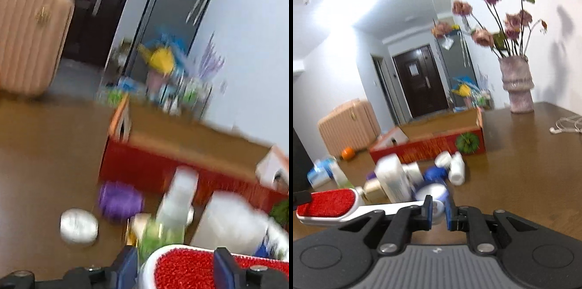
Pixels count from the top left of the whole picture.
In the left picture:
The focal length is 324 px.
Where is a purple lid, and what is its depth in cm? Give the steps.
Location: (118, 202)
Edges: (98, 202), (143, 202)
Span in pixels = 143 - 98 = 45 px
Physical span ≈ 5.6 cm
Distance = focal length · physical span / span in pixels = 324 · 5.6 / 45 = 40.3 cm
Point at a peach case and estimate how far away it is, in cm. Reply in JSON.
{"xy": [0, 28], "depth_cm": 52.0}
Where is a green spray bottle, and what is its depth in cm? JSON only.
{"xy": [173, 214], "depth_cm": 24.6}
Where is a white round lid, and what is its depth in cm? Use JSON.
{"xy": [79, 226], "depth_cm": 33.0}
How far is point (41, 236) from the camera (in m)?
0.31
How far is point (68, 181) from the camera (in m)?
0.41
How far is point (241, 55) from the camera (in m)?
1.94
